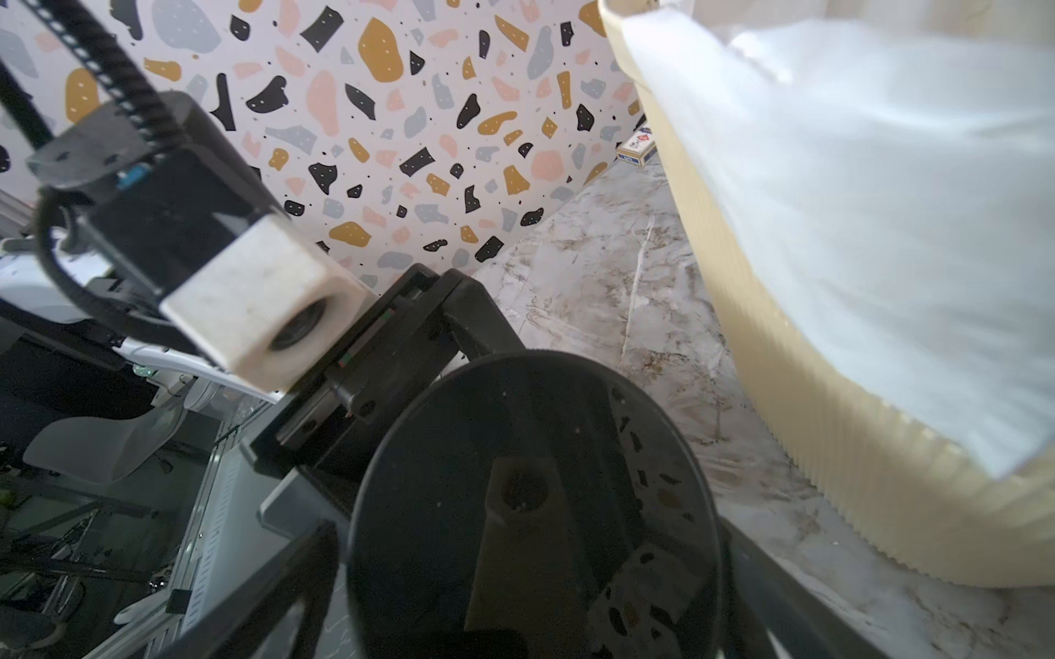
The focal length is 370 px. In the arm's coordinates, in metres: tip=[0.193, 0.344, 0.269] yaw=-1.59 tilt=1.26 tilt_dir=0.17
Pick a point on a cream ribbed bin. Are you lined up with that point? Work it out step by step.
Cream ribbed bin: pixel (862, 451)
Where the gripper would land, going straight down: (701, 636)
Error right in the picture ≈ 0.103 m
Error up in the picture ≈ 0.044 m
Picture right, in the arm's axes = (cos(yaw), sin(yaw)) = (cos(-1.59), sin(-1.59)) = (-0.019, -1.000)
Picture up, in the arm's axes = (-sin(yaw), cos(yaw)) = (1.000, -0.019)
Move = error right × picture right + error up × picture up = 0.103 × (-0.019, -1.000) + 0.044 × (1.000, -0.019) = (0.042, -0.104) m
Target = tip + move = (0.193, 0.344) + (0.042, -0.104) = (0.235, 0.240) m
Distance to move = √(0.042² + (-0.104)²) = 0.112 m
Lined up (within 0.02 m)? 0.112 ≥ 0.02, so no
